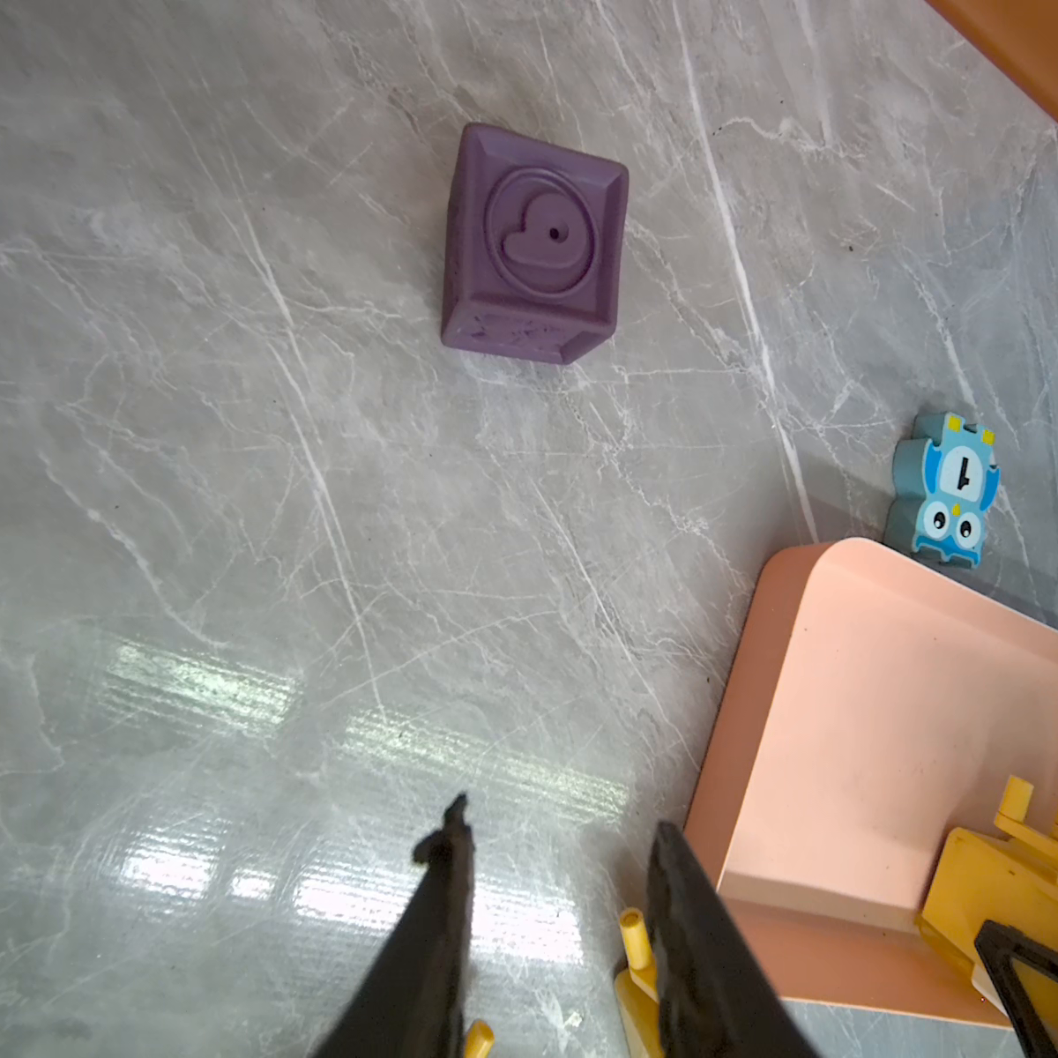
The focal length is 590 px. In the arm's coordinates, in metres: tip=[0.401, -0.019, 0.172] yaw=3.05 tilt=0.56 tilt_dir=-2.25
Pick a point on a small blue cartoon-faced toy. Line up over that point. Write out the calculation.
Small blue cartoon-faced toy: pixel (942, 465)
Spot straight below the gripper: (443, 649)
Offset right in the picture ~ 0.246 m
Offset up in the picture ~ 0.074 m
Picture right, in the arm's axes = (cos(yaw), sin(yaw)) = (cos(3.05), sin(3.05)) = (-0.996, 0.091)
Picture up, in the arm's axes = (-sin(yaw), cos(yaw)) = (-0.091, -0.996)
Move = offset right * picture right + offset up * picture up = 0.246 * (-0.996, 0.091) + 0.074 * (-0.091, -0.996) = (-0.252, -0.051) m
New position = tip + move = (0.401, -0.019) + (-0.252, -0.051) = (0.149, -0.070) m
Length of the move = sqrt((-0.252)**2 + (-0.051)**2) = 0.257 m
Lined up before moving (within 0.02 m)? 0.257 >= 0.02, so no
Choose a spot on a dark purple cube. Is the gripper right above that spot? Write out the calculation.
Dark purple cube: pixel (536, 214)
Spot straight below the gripper: (443, 649)
Offset right in the picture ~ 0.024 m
Offset up in the picture ~ 0.144 m
Picture right, in the arm's axes = (cos(yaw), sin(yaw)) = (cos(3.05), sin(3.05)) = (-0.996, 0.091)
Picture up, in the arm's axes = (-sin(yaw), cos(yaw)) = (-0.091, -0.996)
Move = offset right * picture right + offset up * picture up = 0.024 * (-0.996, 0.091) + 0.144 * (-0.091, -0.996) = (-0.037, -0.141) m
New position = tip + move = (0.401, -0.019) + (-0.037, -0.141) = (0.364, -0.160) m
Length of the move = sqrt((-0.037)**2 + (-0.141)**2) = 0.146 m
Lined up (within 0.02 m)? 0.146 >= 0.02, so no
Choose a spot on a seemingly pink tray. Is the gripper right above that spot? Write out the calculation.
Seemingly pink tray: pixel (900, 692)
Spot straight below the gripper: (443, 649)
Offset right in the picture ~ 0.242 m
Offset up in the picture ~ -0.039 m
Picture right, in the arm's axes = (cos(yaw), sin(yaw)) = (cos(3.05), sin(3.05)) = (-0.996, 0.091)
Picture up, in the arm's axes = (-sin(yaw), cos(yaw)) = (-0.091, -0.996)
Move = offset right * picture right + offset up * picture up = 0.242 * (-0.996, 0.091) + (-0.039) * (-0.091, -0.996) = (-0.237, 0.061) m
New position = tip + move = (0.401, -0.019) + (-0.237, 0.061) = (0.164, 0.042) m
Length of the move = sqrt((-0.237)**2 + 0.061**2) = 0.245 m
Lined up (within 0.02 m)? 0.245 >= 0.02, so no
